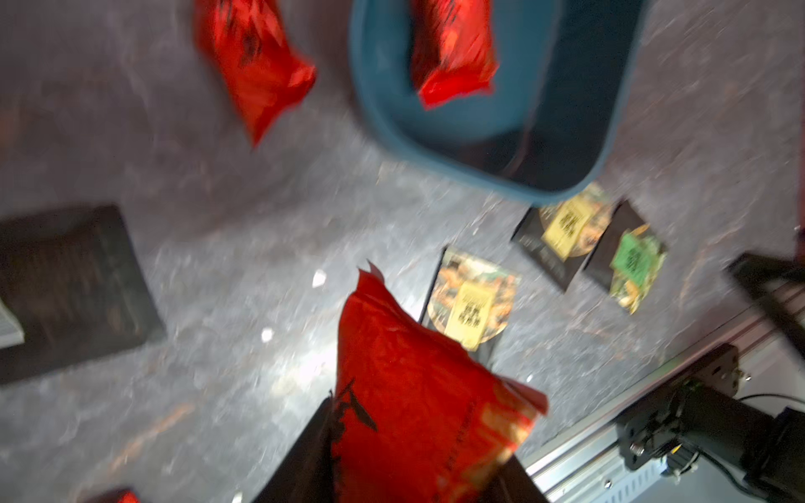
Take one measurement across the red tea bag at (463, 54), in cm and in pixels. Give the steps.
True size: about 5.1 cm
Endpoints: (412, 54), (494, 54)
Size in pixels = 494 - 412 = 82 px
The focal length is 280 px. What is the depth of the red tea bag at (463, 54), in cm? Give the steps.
Distance = focal length * true size / size in pixels = 280 * 5.1 / 82 = 17.4 cm
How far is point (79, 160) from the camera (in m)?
0.149
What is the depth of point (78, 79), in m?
0.145
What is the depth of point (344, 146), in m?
0.189
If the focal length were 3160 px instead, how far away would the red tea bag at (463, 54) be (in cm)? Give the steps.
Distance = focal length * true size / size in pixels = 3160 * 5.1 / 82 = 196.5 cm
